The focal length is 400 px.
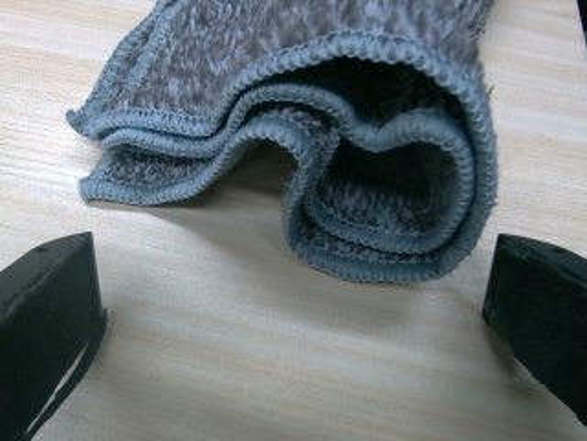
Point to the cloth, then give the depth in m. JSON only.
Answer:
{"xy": [343, 111], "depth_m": 0.073}

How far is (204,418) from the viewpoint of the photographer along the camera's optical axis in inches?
3.32

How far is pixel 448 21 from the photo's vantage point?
6.9cm

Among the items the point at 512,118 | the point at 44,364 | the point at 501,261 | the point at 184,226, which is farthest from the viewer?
the point at 512,118

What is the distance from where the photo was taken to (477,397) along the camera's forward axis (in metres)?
0.092

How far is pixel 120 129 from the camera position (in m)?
0.100

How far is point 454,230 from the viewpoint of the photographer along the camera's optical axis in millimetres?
87

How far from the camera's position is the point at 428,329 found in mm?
98

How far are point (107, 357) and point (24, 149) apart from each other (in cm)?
7.0

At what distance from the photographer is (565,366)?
0.072 m

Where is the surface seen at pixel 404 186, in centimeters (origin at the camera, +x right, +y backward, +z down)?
(2.7, -10.2, -0.8)

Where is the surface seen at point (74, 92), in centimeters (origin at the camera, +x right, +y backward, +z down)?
(-7.2, -12.4, -4.2)

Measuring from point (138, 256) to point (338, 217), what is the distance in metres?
0.052

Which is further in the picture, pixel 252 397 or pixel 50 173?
pixel 50 173

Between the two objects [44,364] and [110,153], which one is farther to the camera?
[110,153]

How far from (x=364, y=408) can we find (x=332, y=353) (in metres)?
0.013

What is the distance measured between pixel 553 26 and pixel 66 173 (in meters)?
0.176

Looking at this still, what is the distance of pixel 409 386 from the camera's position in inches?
3.60
